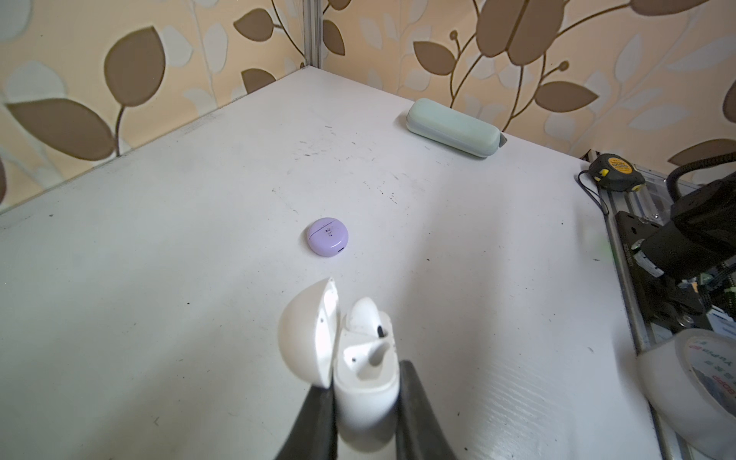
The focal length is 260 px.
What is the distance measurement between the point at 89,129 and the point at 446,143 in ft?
1.843

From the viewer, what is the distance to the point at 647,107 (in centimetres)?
50.1

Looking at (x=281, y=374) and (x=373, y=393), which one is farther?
(x=281, y=374)

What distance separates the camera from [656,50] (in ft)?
1.489

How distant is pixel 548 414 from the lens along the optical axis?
234 millimetres

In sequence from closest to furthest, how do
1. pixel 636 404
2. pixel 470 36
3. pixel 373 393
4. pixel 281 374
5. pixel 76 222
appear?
pixel 373 393, pixel 281 374, pixel 636 404, pixel 76 222, pixel 470 36

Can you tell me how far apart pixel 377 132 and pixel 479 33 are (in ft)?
1.021

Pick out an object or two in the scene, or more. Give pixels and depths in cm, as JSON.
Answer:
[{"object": "white charging case", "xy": [364, 392], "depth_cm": 7.1}, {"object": "closed lilac case", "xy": [328, 238], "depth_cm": 30.3}, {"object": "case lid", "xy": [305, 334], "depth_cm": 8.2}]

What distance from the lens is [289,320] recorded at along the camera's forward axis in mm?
88

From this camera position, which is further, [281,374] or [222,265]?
[222,265]

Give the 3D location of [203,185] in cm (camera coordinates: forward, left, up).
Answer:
(36.1, 23.2, 5.8)

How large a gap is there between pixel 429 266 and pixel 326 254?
12.8 cm

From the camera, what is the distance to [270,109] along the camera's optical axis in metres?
0.518

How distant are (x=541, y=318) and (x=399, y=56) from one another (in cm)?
62.2

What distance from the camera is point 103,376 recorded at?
0.212 meters

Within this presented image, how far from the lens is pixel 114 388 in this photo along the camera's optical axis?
208 millimetres

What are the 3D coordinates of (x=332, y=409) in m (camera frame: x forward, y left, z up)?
(0.075, 0.010, -0.049)

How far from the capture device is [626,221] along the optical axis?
16.10 inches
